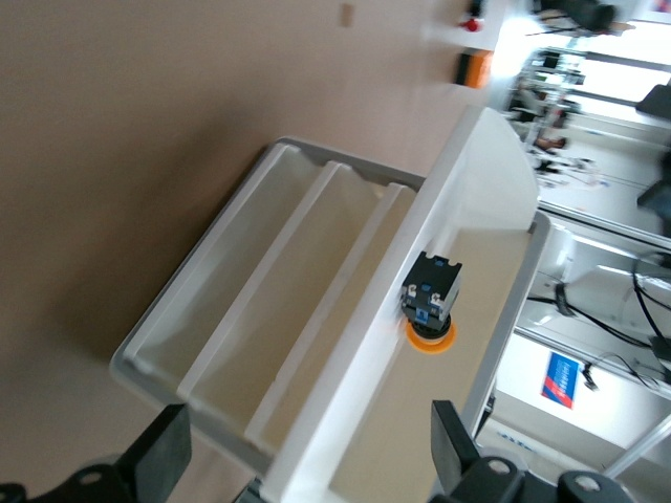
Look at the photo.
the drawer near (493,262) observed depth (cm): 36.1
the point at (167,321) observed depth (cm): 36.3
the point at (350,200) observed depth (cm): 41.3
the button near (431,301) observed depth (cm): 26.6
